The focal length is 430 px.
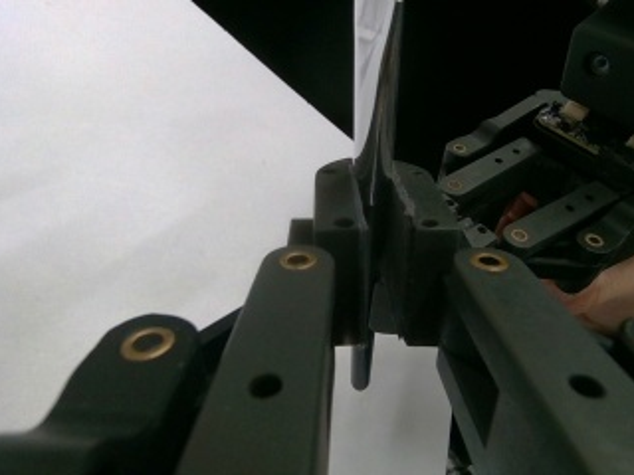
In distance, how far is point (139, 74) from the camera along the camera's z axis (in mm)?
342

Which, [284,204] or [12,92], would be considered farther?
[284,204]

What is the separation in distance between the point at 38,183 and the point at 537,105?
0.239m

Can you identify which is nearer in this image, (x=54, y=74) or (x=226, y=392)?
(x=226, y=392)

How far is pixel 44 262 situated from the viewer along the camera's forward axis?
20.0 centimetres

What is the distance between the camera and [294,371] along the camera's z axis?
0.188 ft

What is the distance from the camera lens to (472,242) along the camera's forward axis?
12.4 centimetres

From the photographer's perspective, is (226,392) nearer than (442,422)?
Yes

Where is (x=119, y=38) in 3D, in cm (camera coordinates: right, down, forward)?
(-16.0, -16.3, 36.0)

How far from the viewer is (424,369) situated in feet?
0.982

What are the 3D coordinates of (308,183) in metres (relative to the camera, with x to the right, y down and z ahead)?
(-0.007, -0.048, 0.379)

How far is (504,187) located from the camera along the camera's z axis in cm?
15.6

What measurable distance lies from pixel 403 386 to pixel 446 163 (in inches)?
6.72

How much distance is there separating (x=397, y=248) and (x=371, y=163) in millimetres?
23

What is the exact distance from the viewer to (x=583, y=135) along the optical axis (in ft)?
0.495

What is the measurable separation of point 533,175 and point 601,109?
0.033m

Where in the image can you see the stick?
[361, 363]

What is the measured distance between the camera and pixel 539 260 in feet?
0.412
